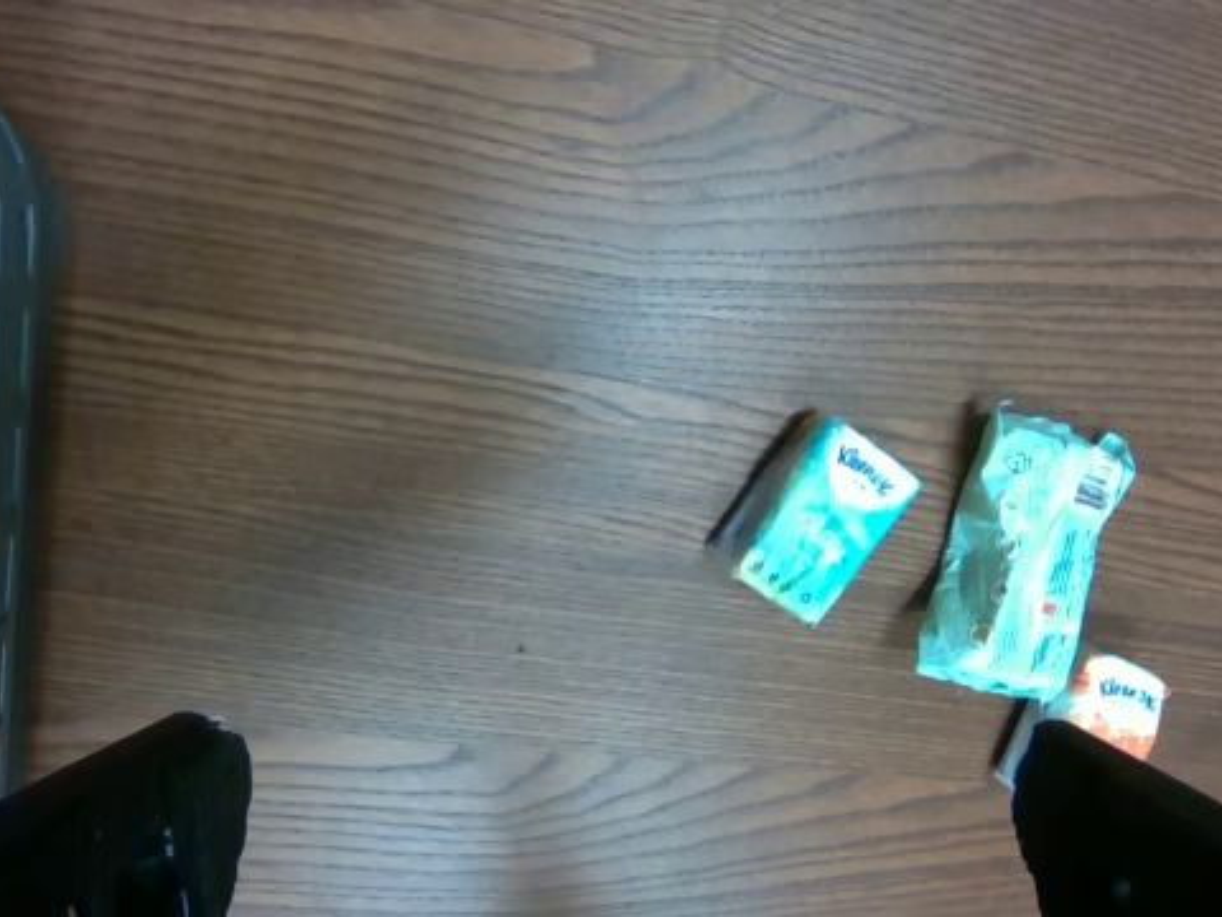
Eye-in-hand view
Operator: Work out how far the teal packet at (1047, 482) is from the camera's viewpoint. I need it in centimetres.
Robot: 34.3 cm.
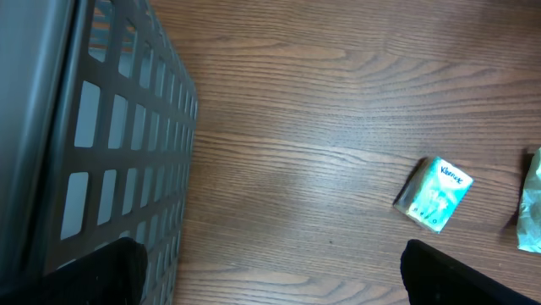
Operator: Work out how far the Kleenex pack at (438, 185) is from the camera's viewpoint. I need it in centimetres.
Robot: 30.6 cm.
